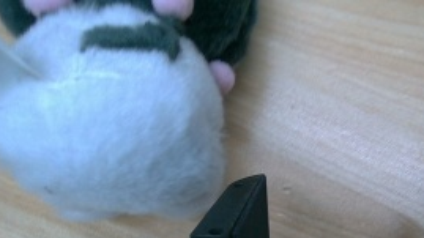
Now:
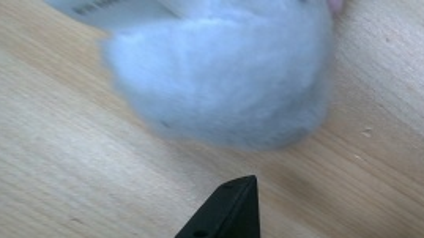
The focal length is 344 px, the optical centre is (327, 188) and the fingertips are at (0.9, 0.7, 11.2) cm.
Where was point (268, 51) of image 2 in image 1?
[134, 100]
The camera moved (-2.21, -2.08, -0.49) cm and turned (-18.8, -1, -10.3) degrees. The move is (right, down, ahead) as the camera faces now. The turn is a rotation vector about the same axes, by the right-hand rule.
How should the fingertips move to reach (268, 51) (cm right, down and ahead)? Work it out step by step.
In image 1: (134, 100)
Lens distortion: small
Corrected for the turn = (134, 100) rotated by (18.8, 1, 10.3) degrees = (142, -76)
Disparity in y = -76 − 51 = -127 px
Pixels from centre = -76 − 188 = -264 px
Depth = (focal length × move down − pixels from centre × move ahead) ÷ disparity = (344 × (-2.08) − (-264) × (-0.49)) ÷ (-127) = (-715.52 − 129.36) ÷ (-127) = -844.88 ÷ (-127) = 6.7 cm
Right of the camera = (x − centre x) × depth ÷ focal length = (268 − 327) × 6.7 ÷ 344 = -1.1 cm
Down from the camera = (y − centre y) × depth ÷ focal length = (51 − 188) × 6.7 ÷ 344 = -2.7 cm
From the fingertips = (right, down, depth) − fingertips = (-1.1, -2.7, 6.7) − (0.9, 0.7, 11.2) = (-2.0, -3.4, -4.5) cm
Would the fingertips close on that exact spot? no
